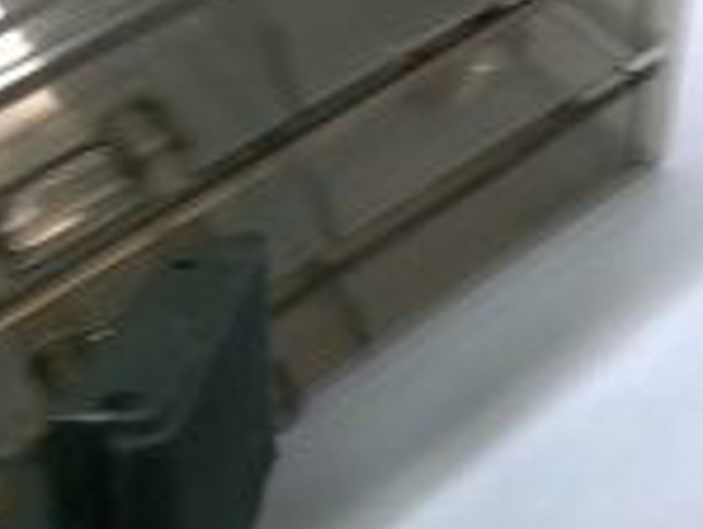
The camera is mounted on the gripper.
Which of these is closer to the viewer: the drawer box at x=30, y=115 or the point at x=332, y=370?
The drawer box at x=30, y=115.
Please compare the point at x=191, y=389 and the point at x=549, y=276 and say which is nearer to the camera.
The point at x=191, y=389.
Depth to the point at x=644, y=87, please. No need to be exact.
About 0.20 metres.
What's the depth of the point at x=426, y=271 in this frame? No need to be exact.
About 0.20 metres.
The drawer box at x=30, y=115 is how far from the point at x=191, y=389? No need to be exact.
About 0.07 metres.
